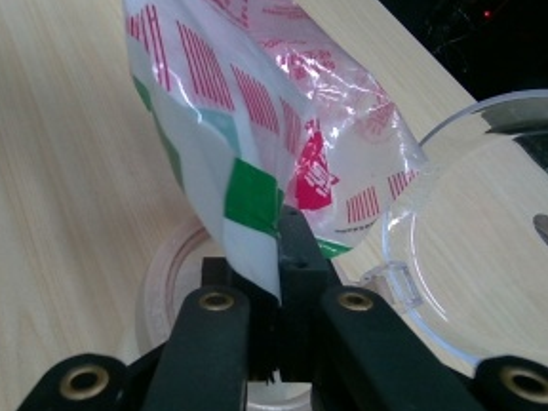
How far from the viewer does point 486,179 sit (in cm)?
43.9

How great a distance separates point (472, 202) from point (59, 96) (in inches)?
14.31

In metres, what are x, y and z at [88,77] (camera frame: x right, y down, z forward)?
(-0.138, -0.096, 0.293)

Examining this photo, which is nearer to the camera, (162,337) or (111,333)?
(162,337)

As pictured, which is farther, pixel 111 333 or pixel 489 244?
pixel 489 244

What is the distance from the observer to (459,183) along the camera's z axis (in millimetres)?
414

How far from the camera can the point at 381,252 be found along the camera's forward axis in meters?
0.314

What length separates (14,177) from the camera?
22.4cm

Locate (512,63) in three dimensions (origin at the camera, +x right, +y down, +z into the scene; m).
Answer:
(0.862, -0.517, 1.614)

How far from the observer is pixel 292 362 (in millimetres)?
81

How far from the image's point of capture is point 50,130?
253 mm

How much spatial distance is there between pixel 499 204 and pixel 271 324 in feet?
1.319

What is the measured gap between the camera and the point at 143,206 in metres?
0.251

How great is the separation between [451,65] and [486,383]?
2.098m

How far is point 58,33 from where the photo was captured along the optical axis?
30.6cm

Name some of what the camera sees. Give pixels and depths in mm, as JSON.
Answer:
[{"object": "cup", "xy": [508, 257], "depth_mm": 378}]

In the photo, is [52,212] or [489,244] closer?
[52,212]

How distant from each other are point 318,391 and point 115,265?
0.174 m
